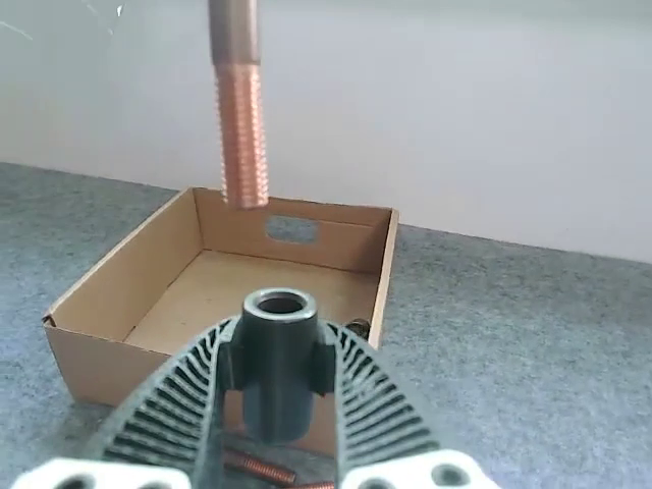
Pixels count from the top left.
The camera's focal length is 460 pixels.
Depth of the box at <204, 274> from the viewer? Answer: Approximately 40.0 cm.
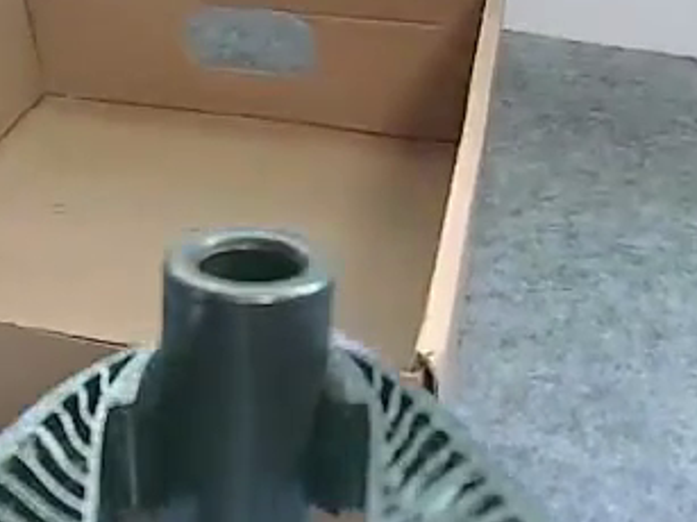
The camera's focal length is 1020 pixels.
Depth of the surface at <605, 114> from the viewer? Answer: Approximately 39.4 cm.
